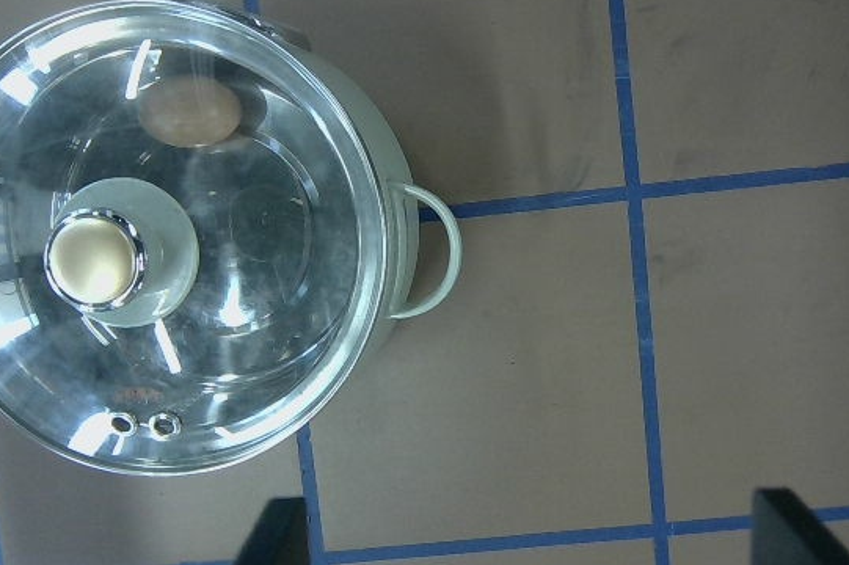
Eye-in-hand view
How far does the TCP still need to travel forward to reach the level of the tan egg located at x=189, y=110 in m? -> Still 0.269 meters.
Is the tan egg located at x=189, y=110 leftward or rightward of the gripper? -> Left, that's it.
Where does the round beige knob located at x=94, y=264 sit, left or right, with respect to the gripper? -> Left for the round beige knob located at x=94, y=264.
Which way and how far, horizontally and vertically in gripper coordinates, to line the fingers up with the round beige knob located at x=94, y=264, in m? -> Move the gripper 0.171 meters to the left and 0.035 meters up.
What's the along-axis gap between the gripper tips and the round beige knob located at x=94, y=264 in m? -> About 0.150 meters, forward only.
